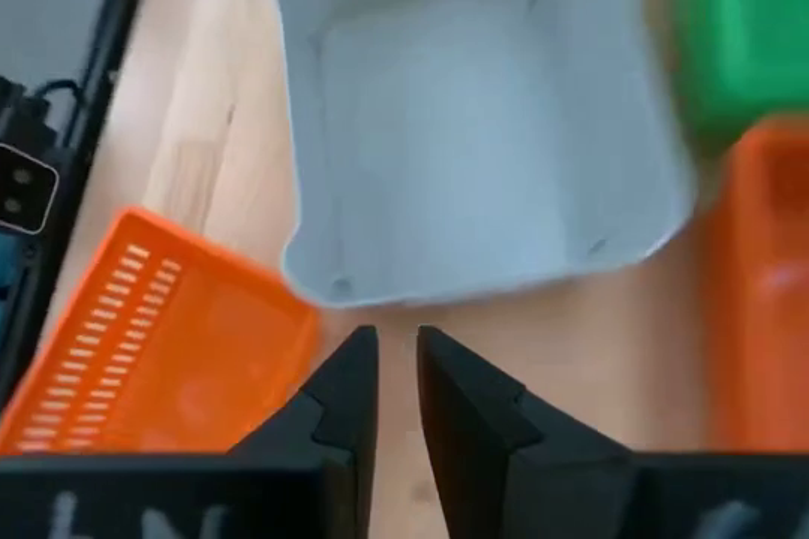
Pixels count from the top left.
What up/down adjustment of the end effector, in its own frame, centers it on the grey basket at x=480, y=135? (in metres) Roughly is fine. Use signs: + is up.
0.03
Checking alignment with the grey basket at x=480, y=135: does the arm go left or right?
right
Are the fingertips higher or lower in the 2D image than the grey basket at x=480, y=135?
lower
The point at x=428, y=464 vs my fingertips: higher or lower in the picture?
lower
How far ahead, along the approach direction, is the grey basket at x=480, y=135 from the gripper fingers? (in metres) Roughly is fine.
0.16
